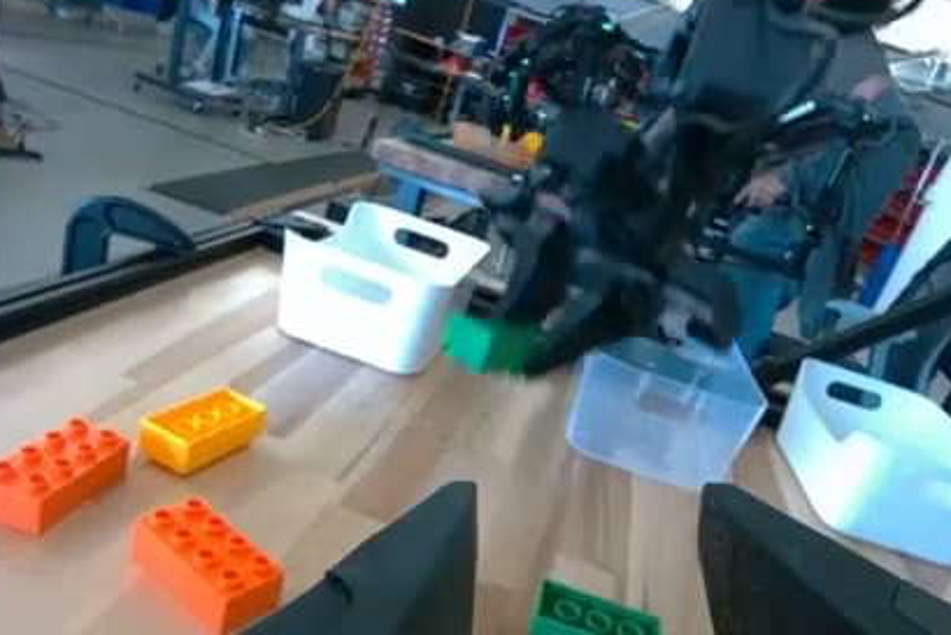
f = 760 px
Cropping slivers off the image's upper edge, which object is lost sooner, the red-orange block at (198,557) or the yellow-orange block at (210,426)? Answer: the yellow-orange block
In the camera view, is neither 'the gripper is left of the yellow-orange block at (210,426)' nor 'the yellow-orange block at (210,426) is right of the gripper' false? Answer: no
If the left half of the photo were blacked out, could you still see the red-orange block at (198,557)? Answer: no
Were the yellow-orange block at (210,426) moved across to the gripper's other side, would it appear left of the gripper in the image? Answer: no
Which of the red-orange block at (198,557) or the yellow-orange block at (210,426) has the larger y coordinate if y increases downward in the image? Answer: the red-orange block
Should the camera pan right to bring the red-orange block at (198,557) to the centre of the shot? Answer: no
